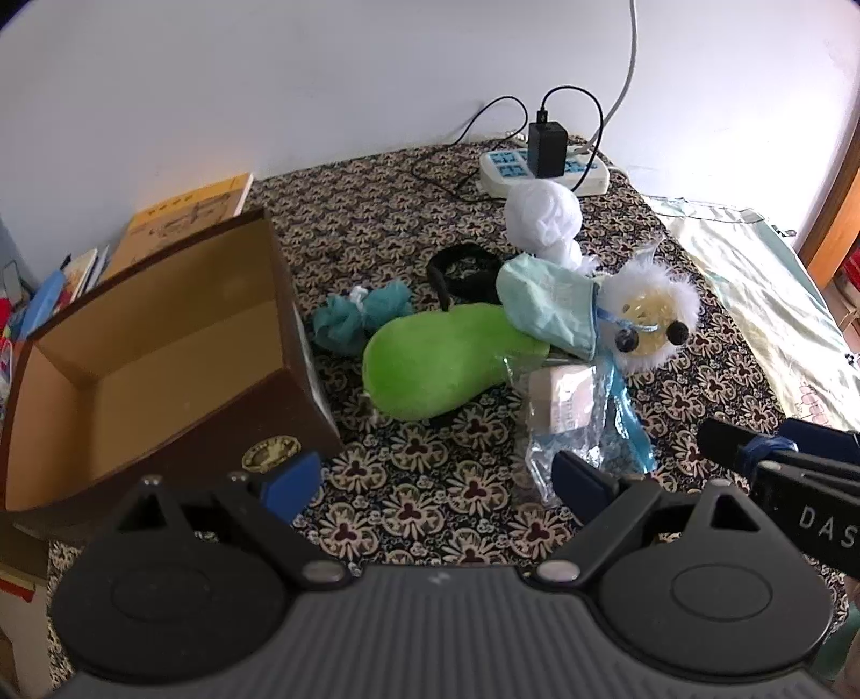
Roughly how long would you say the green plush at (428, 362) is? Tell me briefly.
About 0.106m.
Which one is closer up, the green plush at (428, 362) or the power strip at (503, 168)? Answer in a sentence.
That's the green plush.
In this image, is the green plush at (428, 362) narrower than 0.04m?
no
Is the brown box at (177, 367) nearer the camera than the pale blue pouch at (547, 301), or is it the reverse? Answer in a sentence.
The pale blue pouch is closest.
